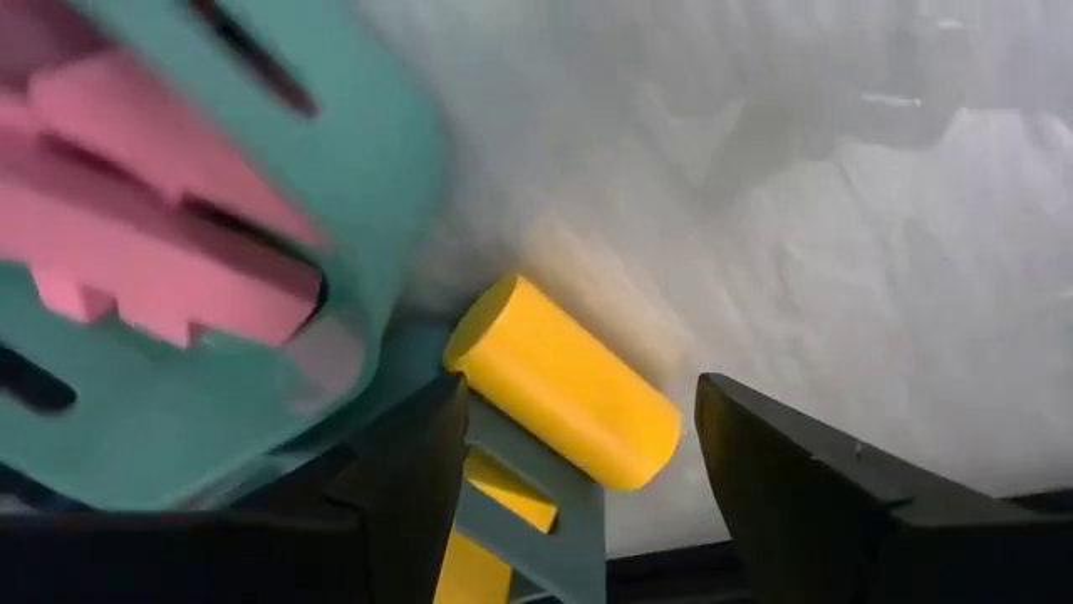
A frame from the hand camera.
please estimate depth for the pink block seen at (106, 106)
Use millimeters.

approx. 110 mm

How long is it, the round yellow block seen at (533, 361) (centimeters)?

approx. 6.5 cm

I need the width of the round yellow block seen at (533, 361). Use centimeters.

approx. 2.8 cm

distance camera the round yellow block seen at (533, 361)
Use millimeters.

approx. 129 mm

